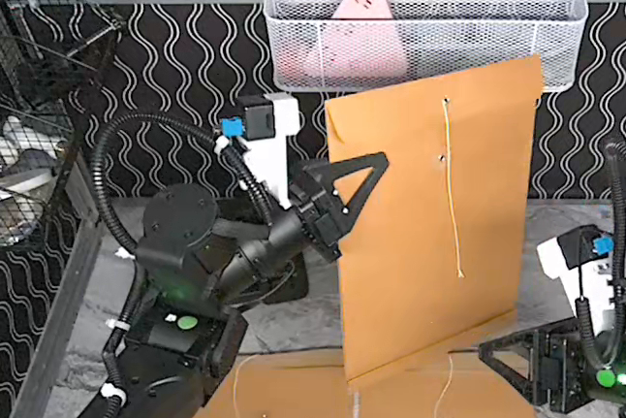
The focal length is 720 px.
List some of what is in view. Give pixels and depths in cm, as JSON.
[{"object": "white object in black basket", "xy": [18, 163], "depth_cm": 87.1}]
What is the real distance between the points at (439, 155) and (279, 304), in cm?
47.2
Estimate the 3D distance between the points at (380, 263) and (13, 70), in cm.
62.1
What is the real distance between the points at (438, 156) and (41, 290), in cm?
73.1
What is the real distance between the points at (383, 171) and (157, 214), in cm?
21.2
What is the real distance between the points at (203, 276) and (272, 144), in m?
0.123
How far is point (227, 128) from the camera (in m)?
0.582
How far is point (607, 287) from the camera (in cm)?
58.6
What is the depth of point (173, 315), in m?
0.598
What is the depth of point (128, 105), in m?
1.119
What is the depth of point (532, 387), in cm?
59.1
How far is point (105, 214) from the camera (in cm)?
51.2
